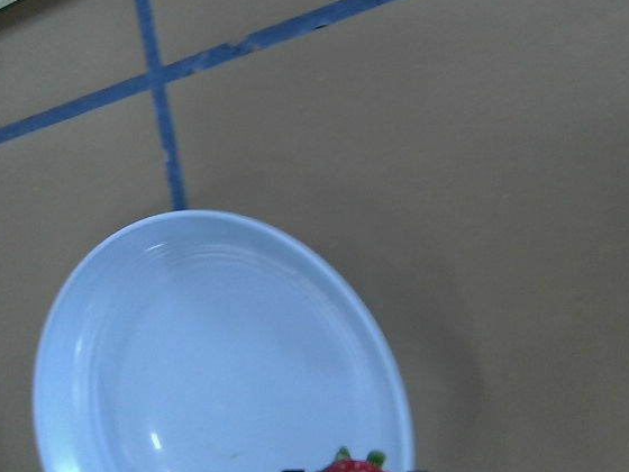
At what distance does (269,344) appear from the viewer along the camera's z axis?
26.1cm

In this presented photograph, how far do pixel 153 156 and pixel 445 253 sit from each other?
0.168 m

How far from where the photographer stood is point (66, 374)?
29.0 centimetres

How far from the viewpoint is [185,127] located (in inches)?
11.14

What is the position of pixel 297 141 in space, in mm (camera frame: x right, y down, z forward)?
(-9, -48, 261)

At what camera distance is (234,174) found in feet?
0.895

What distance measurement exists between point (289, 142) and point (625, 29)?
0.507 feet

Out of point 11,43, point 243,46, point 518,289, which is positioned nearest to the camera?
point 518,289

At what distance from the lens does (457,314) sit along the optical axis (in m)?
0.236

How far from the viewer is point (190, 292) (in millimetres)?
276

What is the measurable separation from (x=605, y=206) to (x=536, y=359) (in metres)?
0.071

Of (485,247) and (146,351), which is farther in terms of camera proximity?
(146,351)

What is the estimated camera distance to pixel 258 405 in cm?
26.3

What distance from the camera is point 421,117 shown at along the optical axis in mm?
240

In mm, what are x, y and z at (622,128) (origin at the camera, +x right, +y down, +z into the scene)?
(127, -44, 213)

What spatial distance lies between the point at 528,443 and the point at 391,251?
10.2cm

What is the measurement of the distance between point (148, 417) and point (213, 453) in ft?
0.140

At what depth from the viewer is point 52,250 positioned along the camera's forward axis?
1.039 ft

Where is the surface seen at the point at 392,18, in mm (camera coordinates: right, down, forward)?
(37, -103, 243)

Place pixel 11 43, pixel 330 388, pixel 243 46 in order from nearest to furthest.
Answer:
pixel 330 388
pixel 243 46
pixel 11 43

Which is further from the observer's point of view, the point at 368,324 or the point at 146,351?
the point at 146,351

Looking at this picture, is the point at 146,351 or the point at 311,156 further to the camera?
the point at 146,351

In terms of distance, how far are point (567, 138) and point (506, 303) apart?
2.98 inches
